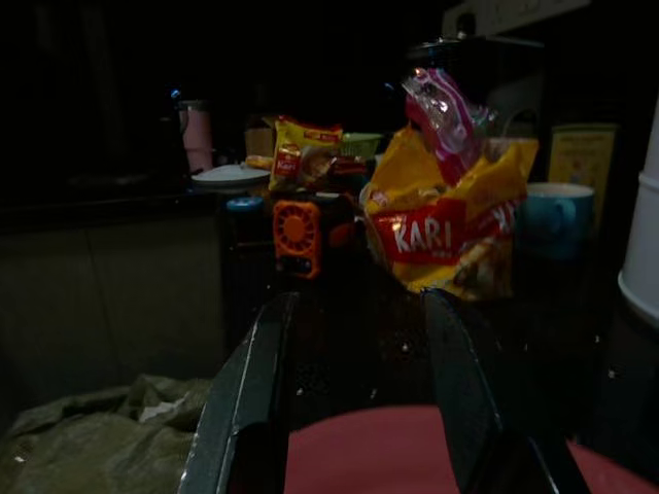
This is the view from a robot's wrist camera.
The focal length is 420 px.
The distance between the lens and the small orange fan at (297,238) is 18.0in.
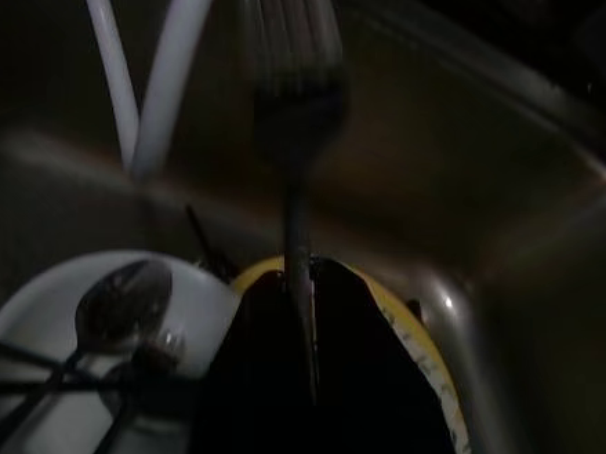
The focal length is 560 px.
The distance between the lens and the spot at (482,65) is 14.7in.
